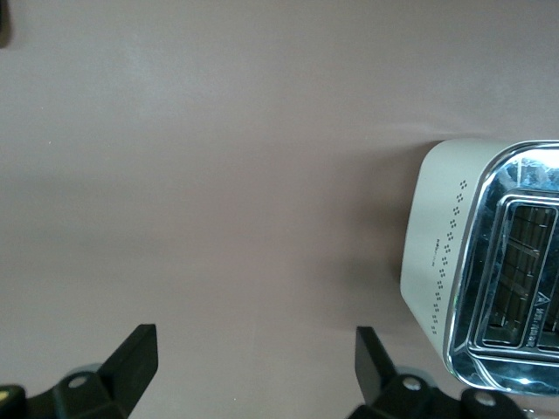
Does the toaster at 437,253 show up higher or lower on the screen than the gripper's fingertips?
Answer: higher
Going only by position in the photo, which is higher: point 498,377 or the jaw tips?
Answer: the jaw tips
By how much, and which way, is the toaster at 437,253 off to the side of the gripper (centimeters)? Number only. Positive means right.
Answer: 18.2
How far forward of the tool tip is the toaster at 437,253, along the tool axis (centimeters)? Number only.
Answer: 20.1
